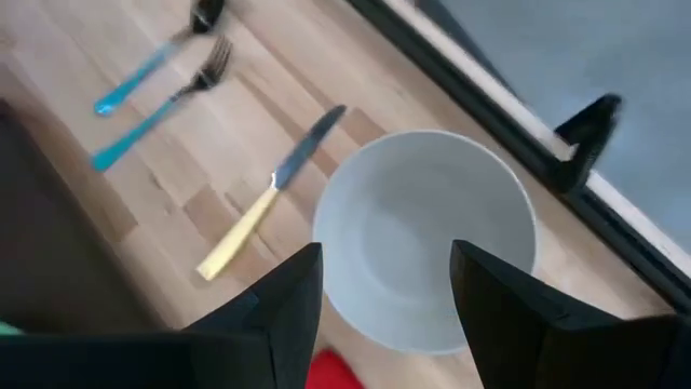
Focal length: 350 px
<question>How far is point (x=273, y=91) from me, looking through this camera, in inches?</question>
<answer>14.0 in</answer>
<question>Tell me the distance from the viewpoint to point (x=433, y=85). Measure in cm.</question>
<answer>33.4 cm</answer>
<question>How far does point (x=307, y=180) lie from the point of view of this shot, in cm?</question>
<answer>33.8 cm</answer>
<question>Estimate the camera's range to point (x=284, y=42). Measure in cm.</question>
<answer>36.1 cm</answer>
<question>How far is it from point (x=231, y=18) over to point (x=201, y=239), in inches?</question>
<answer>9.3 in</answer>
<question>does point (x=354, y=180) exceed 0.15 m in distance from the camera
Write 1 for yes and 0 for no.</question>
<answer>1</answer>
